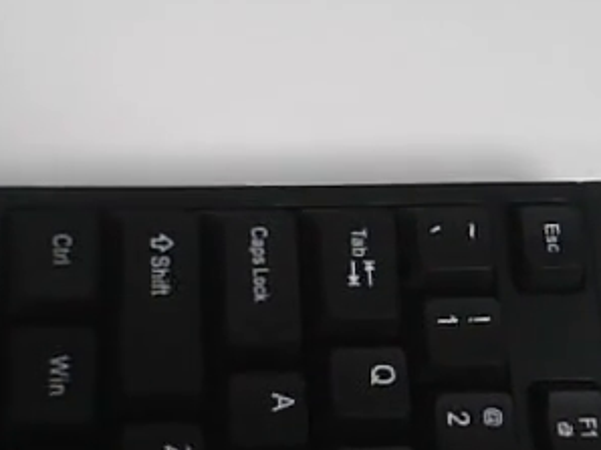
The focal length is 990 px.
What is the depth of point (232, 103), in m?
0.222
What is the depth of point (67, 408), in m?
0.176
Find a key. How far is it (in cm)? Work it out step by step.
Location: (158, 241)
Opposite edges: (122, 307), (200, 307)
Size in pixels = 200 − 122 = 78 px
Physical size ≈ 1.4 cm
Distance = focal length × physical size ÷ size in pixels = 990 × 1.4 ÷ 78 = 17.8 cm
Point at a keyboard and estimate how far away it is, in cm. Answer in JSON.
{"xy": [414, 372], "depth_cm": 18.4}
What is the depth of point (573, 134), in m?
0.227
